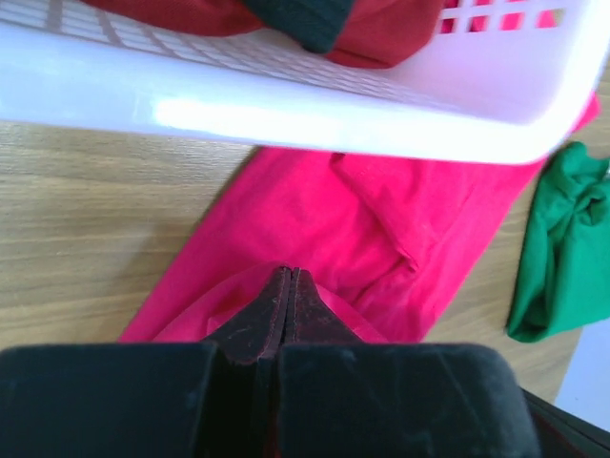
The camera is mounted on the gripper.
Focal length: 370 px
The camera sees the point at (193, 316) at a depth of 18.0cm.
In this image, the depth of the point at (502, 335) is roughly 40.1cm.
The distance from the camera to the point at (564, 146) is 34.3cm.
The estimated depth of the point at (475, 48) from the camera is 15.4cm.
In this image, the depth of the point at (450, 22) is roughly 16.6cm.
The z-distance from the camera to the point at (376, 444) is 2.9cm.
